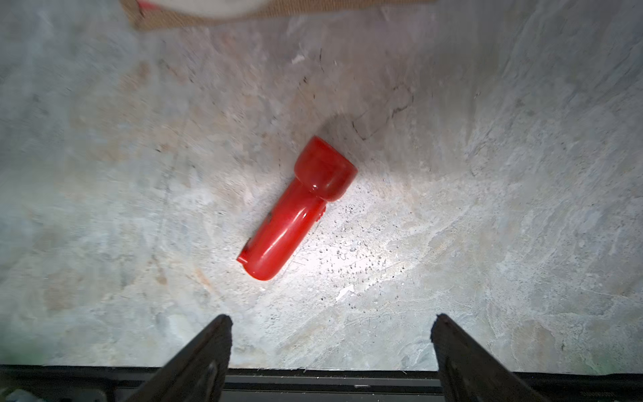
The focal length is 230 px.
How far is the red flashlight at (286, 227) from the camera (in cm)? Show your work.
Physical span ~ 11.6 cm
Edge pixels: (253, 277), (337, 151)
Span in the image = sqrt((337 - 253)**2 + (277 - 151)**2) = 151 px
Distance = focal length * physical span / span in the image = 230 * 11.6 / 151 = 17.7 cm
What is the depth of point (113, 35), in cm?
18.8
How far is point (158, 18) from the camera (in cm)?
18.6
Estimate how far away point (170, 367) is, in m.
0.07
